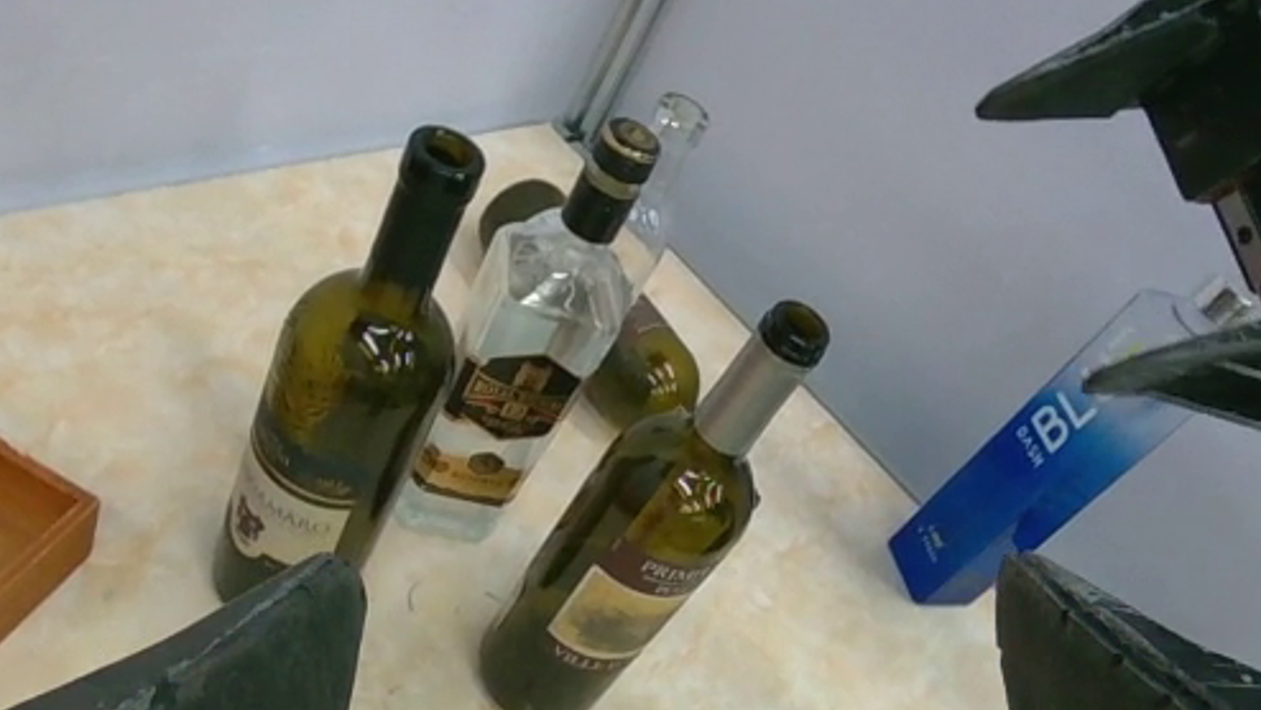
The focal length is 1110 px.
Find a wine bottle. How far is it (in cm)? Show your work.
Position in the image: (652, 524)
Edges: (598, 468), (724, 556)
Apparent span = √((724 - 598)² + (556 - 468)²) = 154 px
Real span ≈ 7.0 cm
Distance from the camera = focal length × real span / apparent span = 1110 × 7.0 / 154 = 50.5 cm
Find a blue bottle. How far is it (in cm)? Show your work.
Position in the image: (1073, 440)
Edges: (1031, 398), (1113, 482)
Apparent span = √((1113 - 1031)² + (482 - 398)²) = 117 px
Real span ≈ 7.5 cm
Distance from the camera = focal length × real span / apparent span = 1110 × 7.5 / 117 = 71.2 cm
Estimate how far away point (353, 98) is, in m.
0.836
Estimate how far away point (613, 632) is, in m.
0.533
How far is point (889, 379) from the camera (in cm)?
96.7
